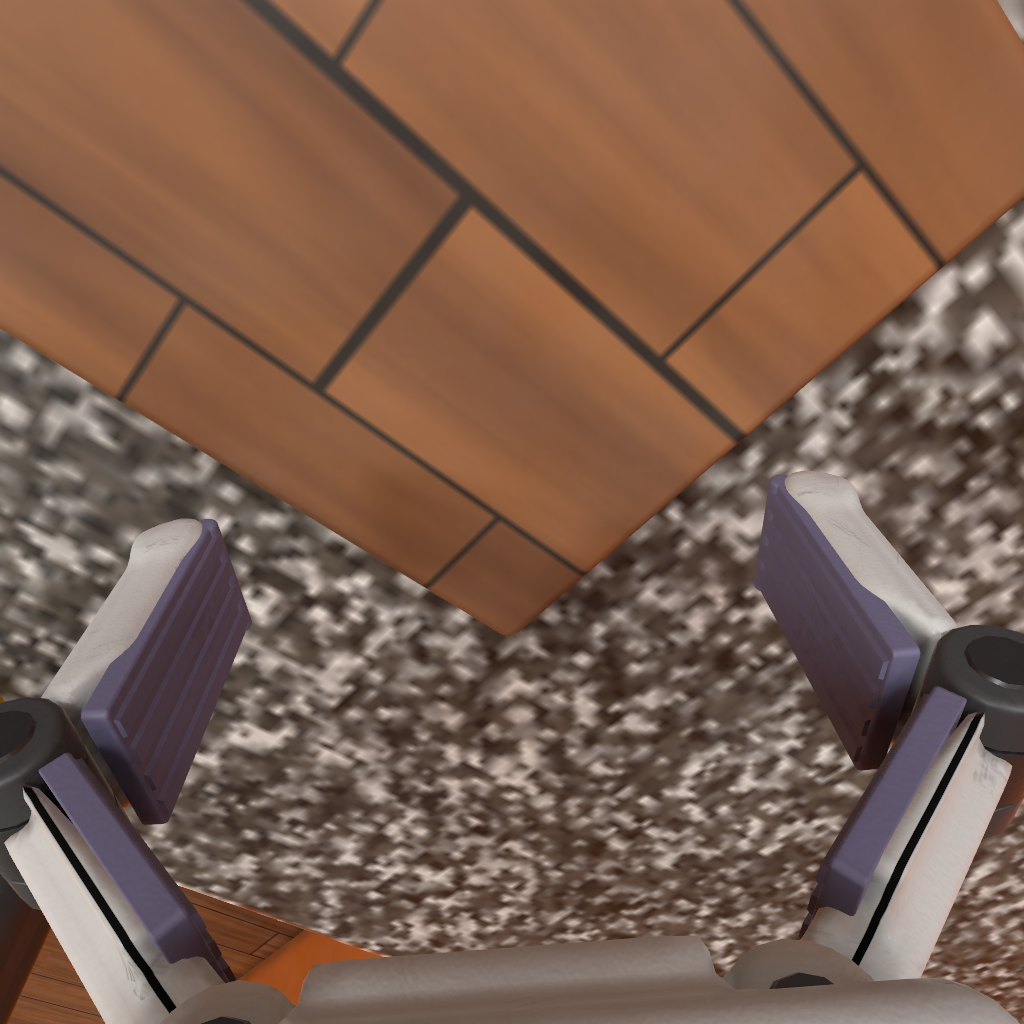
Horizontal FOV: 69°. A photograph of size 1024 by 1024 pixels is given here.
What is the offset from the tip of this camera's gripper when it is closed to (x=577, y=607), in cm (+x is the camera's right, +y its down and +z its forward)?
(2.1, 2.0, 7.0)

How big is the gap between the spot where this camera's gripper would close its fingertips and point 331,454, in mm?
49

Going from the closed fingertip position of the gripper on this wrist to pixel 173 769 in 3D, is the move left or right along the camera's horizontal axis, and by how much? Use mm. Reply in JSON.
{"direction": "left", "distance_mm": 47}

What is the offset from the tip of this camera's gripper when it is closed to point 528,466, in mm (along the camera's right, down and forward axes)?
(6, -17, 29)

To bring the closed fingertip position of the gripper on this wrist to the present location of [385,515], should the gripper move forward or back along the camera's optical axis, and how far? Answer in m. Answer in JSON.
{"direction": "forward", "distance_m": 0.035}

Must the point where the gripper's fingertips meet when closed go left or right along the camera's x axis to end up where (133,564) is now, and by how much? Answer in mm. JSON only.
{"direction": "left", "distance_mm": 59}

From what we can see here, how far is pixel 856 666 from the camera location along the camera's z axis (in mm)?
102

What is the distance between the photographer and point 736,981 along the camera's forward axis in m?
0.06

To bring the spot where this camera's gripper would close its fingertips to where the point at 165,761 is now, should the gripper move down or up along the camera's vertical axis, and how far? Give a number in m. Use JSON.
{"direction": "down", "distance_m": 0.029}

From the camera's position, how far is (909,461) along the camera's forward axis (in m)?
0.18

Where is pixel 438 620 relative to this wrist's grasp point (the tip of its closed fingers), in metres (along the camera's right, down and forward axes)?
(-0.018, 0.024, 0.070)

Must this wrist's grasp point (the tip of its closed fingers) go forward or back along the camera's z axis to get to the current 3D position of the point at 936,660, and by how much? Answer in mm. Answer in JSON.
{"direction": "back", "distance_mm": 45}

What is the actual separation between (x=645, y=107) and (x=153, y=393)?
4.31 inches

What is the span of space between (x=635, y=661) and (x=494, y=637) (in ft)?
0.14

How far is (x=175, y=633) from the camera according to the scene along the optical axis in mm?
111

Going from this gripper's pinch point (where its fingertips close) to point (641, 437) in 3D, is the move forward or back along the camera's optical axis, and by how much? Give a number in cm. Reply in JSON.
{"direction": "forward", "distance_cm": 2.6}

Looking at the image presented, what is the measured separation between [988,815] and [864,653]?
2.3 cm

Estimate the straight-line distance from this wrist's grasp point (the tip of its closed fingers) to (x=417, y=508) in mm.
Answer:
40

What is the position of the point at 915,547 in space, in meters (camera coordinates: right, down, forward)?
(0.109, 0.010, 0.199)

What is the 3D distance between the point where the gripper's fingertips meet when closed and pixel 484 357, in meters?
0.04
